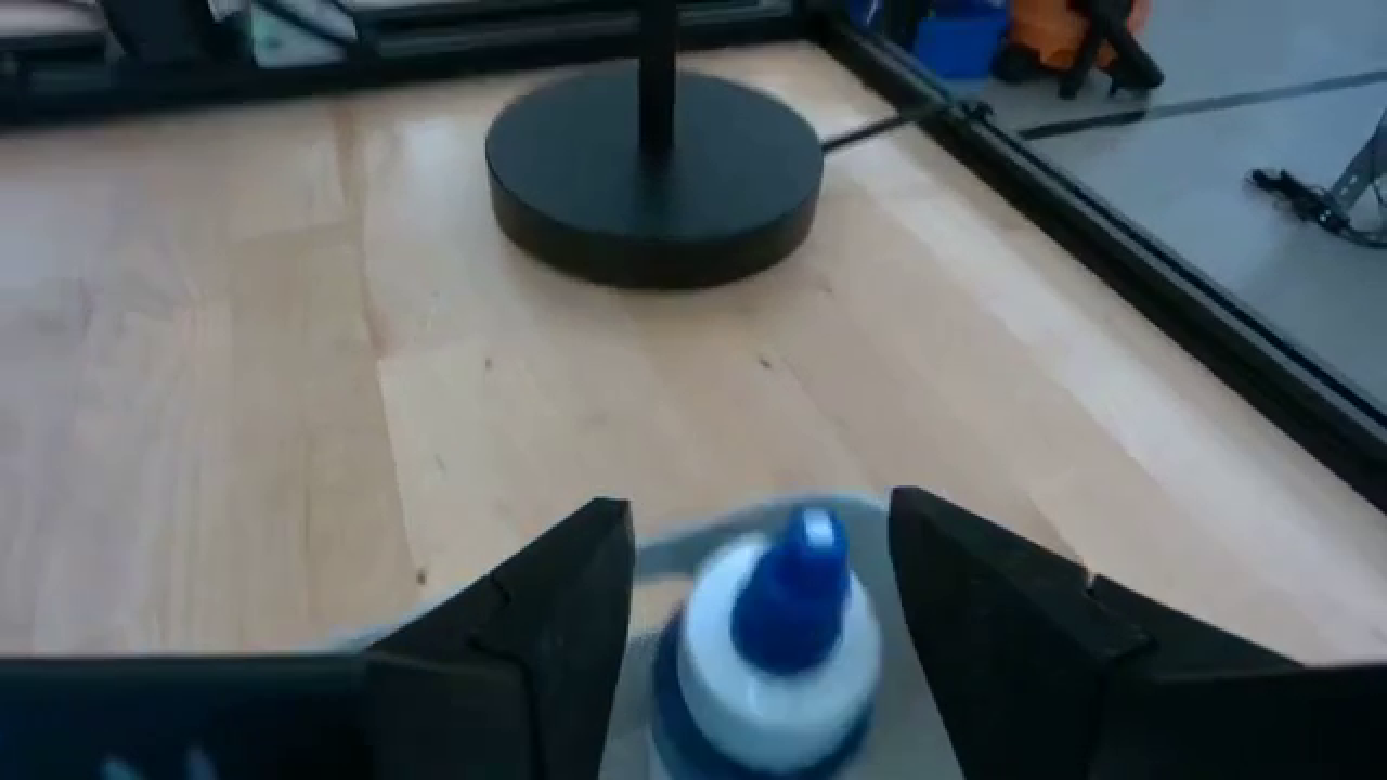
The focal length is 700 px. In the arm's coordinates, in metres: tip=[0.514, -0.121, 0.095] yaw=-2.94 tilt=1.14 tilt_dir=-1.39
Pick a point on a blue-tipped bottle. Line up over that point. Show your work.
Blue-tipped bottle: pixel (768, 659)
Where the gripper would land: (720, 732)
Error right in the picture ≈ -0.002 m
Error up in the picture ≈ -0.027 m (measured parallel to the ground, though from here the point appears above the landing spot)
Picture right, in the arm's axes = (cos(yaw), sin(yaw)) = (cos(-2.94), sin(-2.94)) = (-0.980, -0.200)
Picture up, in the arm's axes = (-sin(yaw), cos(yaw)) = (0.200, -0.980)
Move = error right × picture right + error up × picture up = -0.002 × (-0.980, -0.200) + (-0.027) × (0.200, -0.980) = (-0.003, 0.027) m
Target = tip + move = (0.514, -0.121) + (-0.003, 0.027) = (0.511, -0.094) m
Distance to move = √((-0.003)² + 0.027²) = 0.027 m
Lined up to begin with (within 0.02 m)? 0.027 ≥ 0.02, so no
